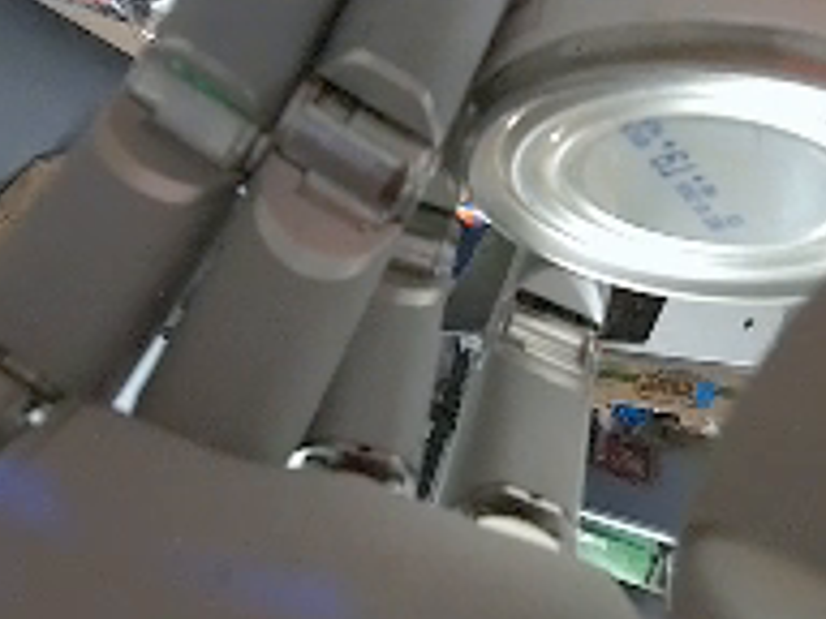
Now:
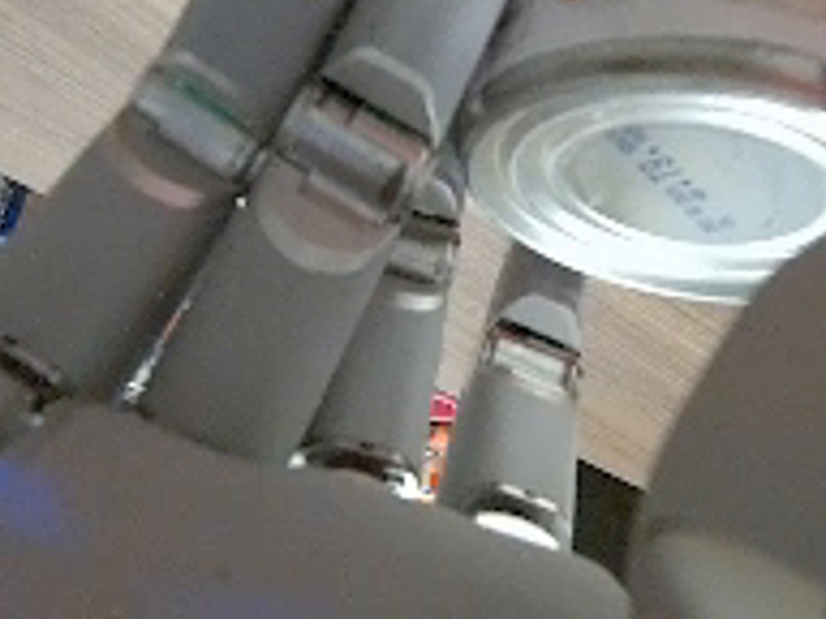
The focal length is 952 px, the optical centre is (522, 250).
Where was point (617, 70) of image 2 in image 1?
moved
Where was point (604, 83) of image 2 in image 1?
moved
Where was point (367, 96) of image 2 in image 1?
moved
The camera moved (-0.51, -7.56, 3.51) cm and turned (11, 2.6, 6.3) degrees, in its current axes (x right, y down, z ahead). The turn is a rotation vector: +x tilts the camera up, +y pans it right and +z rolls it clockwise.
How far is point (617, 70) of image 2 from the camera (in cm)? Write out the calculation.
Same point in image 1: it moved, so can't triangulate
Depth ≈ 9.8 cm
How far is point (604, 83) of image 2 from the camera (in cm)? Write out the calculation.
Same point in image 1: it moved, so can't triangulate
Depth ≈ 9.9 cm
